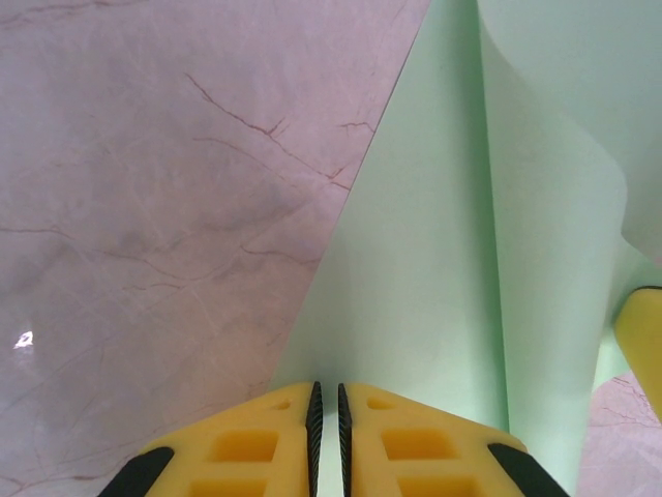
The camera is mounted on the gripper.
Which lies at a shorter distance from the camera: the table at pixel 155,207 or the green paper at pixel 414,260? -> the table
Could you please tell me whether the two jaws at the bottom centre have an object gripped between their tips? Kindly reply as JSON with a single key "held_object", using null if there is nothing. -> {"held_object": null}
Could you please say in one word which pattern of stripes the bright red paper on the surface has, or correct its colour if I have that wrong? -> Green
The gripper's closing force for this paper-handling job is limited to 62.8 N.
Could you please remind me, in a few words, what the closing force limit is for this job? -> 62.8 N
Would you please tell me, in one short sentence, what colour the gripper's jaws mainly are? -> The gripper's jaws are mainly yellow.
